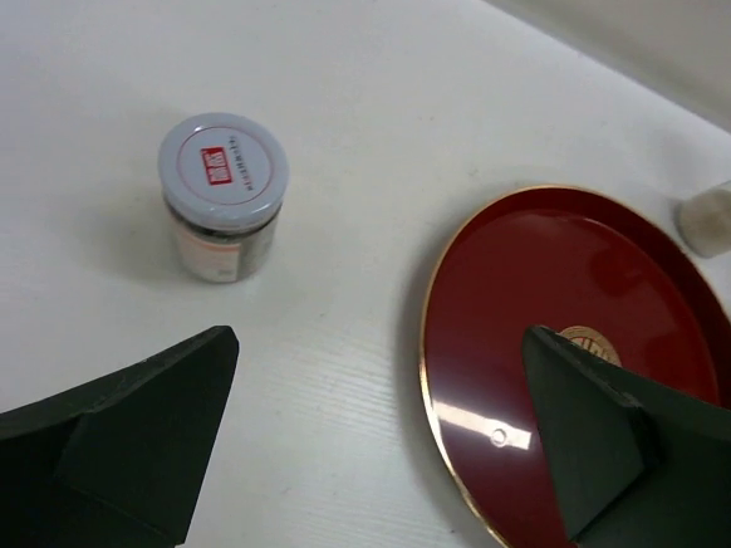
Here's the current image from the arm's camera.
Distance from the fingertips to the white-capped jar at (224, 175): 137 mm.
